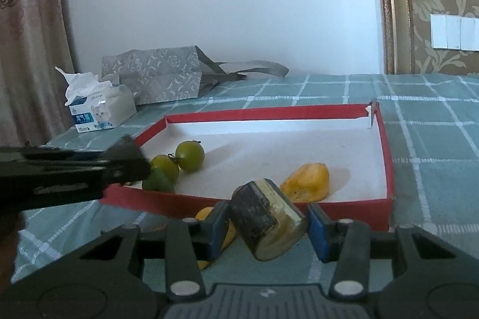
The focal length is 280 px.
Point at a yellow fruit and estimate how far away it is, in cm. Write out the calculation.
Pixel: (189, 154)
Edges: (182, 142), (197, 169)
Apparent size = √((197 − 182)² + (169 − 142)²) = 31 px
Physical size ≈ 3.7 cm
Depth = focal length × physical size / apparent size = 280 × 3.7 / 31 = 33.4 cm
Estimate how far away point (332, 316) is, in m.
0.047
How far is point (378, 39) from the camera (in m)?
0.713
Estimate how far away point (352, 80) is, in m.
0.588
